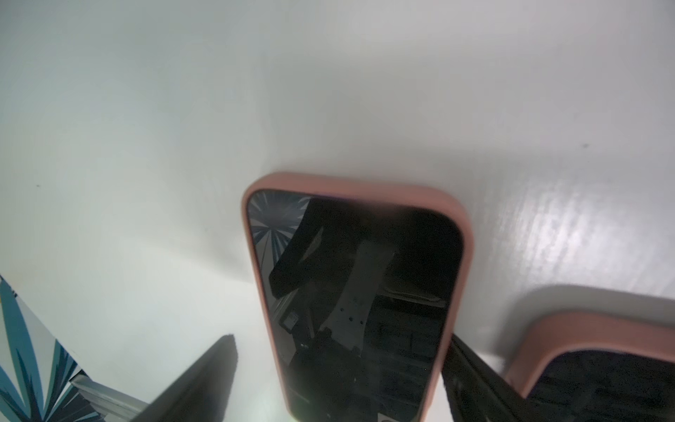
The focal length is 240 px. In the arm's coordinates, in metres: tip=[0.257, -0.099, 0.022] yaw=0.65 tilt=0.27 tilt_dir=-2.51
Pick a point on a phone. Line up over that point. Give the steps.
Phone: pixel (362, 251)
Spot straight below the gripper: (337, 339)
Gap right in the picture: about 0.008 m
Gap up in the picture: about 0.043 m
Picture right, in the arm's axes = (cos(yaw), sin(yaw)) = (cos(0.65), sin(0.65)) = (0.796, 0.605)
Picture up, in the arm's axes = (-sin(yaw), cos(yaw)) = (-0.605, 0.796)
Move = gap right * picture right + gap up * picture up = 0.008 * (0.796, 0.605) + 0.043 * (-0.605, 0.796) = (-0.020, 0.039) m
New position = tip + move = (0.257, -0.099) + (-0.020, 0.039) = (0.237, -0.060) m
Length of the move = sqrt((-0.020)^2 + 0.039^2) = 0.044 m
Lined up before the move (within 0.02 m)? 0.044 >= 0.02, so no
